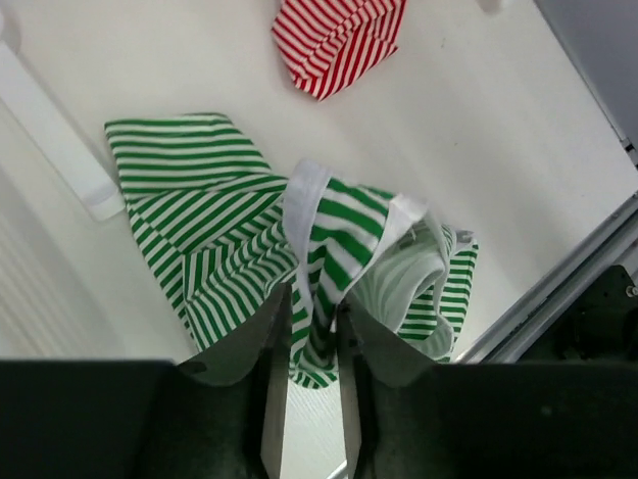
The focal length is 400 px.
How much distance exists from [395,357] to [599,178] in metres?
0.566

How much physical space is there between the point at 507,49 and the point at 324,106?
0.892 feet

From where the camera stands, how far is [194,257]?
33.4 centimetres

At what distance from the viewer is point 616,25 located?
53.2 centimetres

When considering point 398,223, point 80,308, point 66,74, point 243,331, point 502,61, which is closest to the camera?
point 243,331

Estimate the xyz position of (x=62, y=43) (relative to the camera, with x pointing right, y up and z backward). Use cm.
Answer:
(-22.2, 17.0, -34.5)

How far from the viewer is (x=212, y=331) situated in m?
0.320

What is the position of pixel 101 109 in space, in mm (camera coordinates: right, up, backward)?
(-189, 113, -345)

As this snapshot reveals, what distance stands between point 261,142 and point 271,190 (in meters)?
0.058

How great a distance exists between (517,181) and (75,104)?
464mm

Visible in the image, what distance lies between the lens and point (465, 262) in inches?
15.71

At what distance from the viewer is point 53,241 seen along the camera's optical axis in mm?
317

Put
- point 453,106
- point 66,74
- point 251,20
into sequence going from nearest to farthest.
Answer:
point 66,74 < point 251,20 < point 453,106

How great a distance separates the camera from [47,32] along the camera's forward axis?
0.343 metres

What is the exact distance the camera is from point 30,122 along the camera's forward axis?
311mm

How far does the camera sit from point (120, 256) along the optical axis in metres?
0.330

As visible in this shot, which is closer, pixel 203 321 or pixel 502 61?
pixel 203 321

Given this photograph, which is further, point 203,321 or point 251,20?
point 251,20

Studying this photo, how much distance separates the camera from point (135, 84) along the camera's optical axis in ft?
1.171

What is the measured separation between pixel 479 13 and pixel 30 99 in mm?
497

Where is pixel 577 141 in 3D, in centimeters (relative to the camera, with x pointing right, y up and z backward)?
(33.5, 12.7, -51.1)

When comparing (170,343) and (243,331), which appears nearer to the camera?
(243,331)

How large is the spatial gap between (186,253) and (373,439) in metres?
0.301
